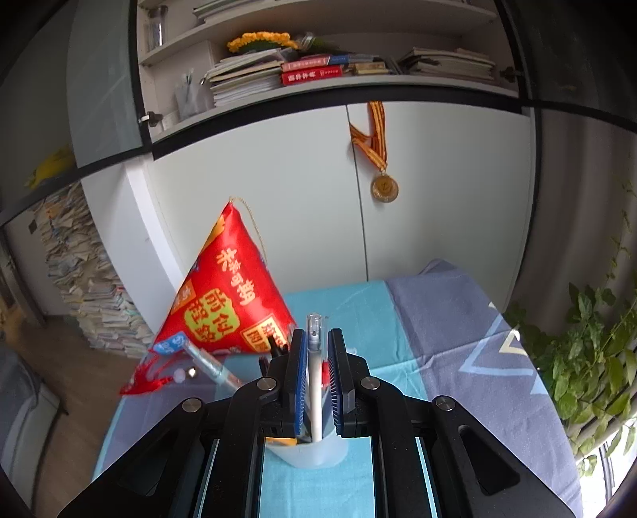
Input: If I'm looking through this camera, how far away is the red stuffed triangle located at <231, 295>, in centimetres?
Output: 26.5 centimetres
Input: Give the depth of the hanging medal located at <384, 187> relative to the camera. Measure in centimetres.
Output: 51.0 centimetres
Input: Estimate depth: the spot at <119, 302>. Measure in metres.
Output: 0.816 metres
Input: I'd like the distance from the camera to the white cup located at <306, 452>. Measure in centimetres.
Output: 14.0 centimetres
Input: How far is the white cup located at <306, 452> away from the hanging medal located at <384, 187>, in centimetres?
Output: 51.2 centimetres
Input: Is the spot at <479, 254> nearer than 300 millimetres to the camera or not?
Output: no
